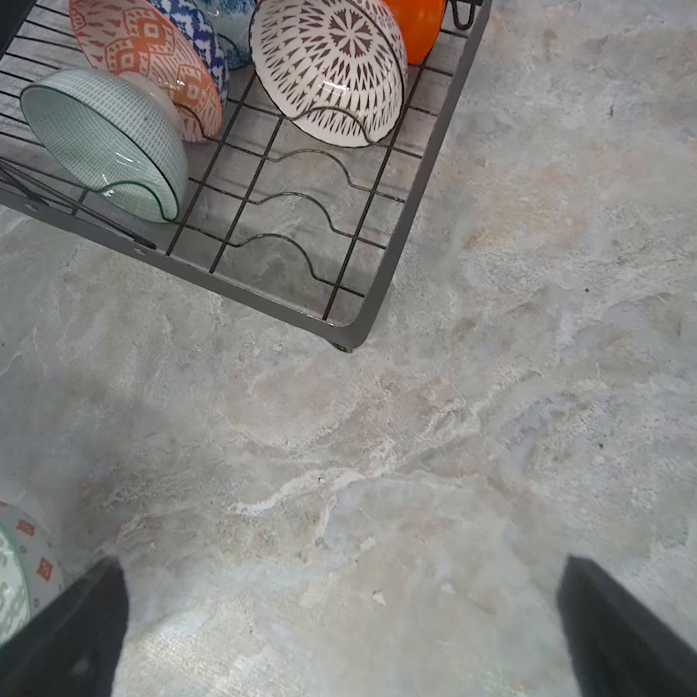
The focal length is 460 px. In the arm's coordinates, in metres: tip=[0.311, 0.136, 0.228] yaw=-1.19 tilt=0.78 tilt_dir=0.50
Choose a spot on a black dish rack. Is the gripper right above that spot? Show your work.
Black dish rack: pixel (434, 145)
Spot straight below the gripper: (377, 511)
Gap right in the picture ≈ 0.044 m
Gap up in the picture ≈ 0.213 m
Picture right, in the arm's axes = (cos(yaw), sin(yaw)) = (cos(-1.19), sin(-1.19)) = (0.372, -0.928)
Picture up, in the arm's axes = (-sin(yaw), cos(yaw)) = (0.928, 0.372)
Move = gap right × picture right + gap up × picture up = 0.044 × (0.372, -0.928) + 0.213 × (0.928, 0.372) = (0.214, 0.038) m
Goal = tip + move = (0.311, 0.136) + (0.214, 0.038) = (0.525, 0.174) m
Length of the move = √(0.214² + 0.038²) = 0.217 m
Lined up (within 0.02 m)? 0.217 ≥ 0.02, so no
